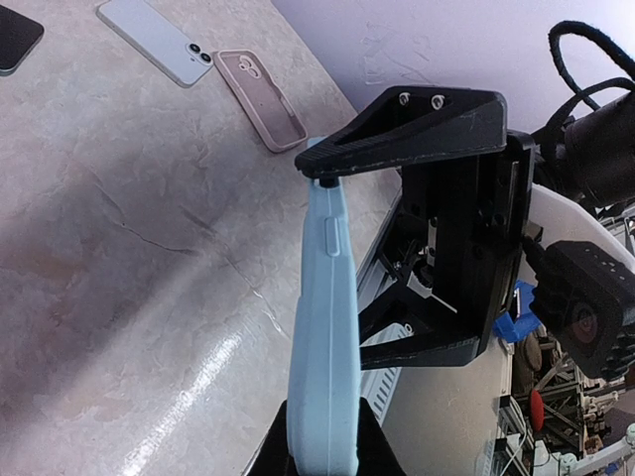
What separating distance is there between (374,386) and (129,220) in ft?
1.00

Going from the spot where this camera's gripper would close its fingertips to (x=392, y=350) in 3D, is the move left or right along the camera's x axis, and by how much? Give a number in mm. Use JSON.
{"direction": "right", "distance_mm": 34}

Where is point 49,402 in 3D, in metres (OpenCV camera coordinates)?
(-0.164, 0.099, 0.153)

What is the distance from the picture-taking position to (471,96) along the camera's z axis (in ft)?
0.38

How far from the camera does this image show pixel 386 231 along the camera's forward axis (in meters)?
0.52

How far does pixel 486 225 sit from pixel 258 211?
238 millimetres

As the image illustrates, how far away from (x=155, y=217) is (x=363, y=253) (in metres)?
0.28

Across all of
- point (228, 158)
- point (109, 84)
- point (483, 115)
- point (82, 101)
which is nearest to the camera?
point (483, 115)

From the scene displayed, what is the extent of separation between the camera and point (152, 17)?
1.032ft

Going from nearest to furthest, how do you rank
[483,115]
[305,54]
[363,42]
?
1. [483,115]
2. [305,54]
3. [363,42]

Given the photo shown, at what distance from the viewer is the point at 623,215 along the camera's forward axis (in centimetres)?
53.0

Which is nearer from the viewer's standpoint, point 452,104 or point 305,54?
point 452,104

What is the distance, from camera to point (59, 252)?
0.19 metres

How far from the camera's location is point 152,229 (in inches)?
9.97

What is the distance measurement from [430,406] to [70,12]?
65.1cm

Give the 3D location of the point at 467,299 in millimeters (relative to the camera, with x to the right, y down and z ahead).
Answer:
(78, 32, 170)

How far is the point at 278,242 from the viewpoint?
13.78 inches

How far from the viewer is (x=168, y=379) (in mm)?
220

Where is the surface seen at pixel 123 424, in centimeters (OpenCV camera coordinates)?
(-12.7, 12.2, 18.2)

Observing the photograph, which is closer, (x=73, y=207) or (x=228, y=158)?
(x=73, y=207)

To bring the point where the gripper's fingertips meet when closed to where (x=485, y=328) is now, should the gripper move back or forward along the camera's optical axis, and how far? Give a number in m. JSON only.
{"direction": "forward", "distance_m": 0.069}

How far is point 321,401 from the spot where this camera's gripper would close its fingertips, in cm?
4.4

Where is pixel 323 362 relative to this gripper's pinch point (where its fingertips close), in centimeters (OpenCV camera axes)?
(0.0, -2.8, -3.3)

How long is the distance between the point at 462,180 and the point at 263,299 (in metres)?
0.21

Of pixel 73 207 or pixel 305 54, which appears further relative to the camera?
pixel 305 54

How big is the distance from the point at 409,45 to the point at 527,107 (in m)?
0.25

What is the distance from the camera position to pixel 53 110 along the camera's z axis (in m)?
0.21
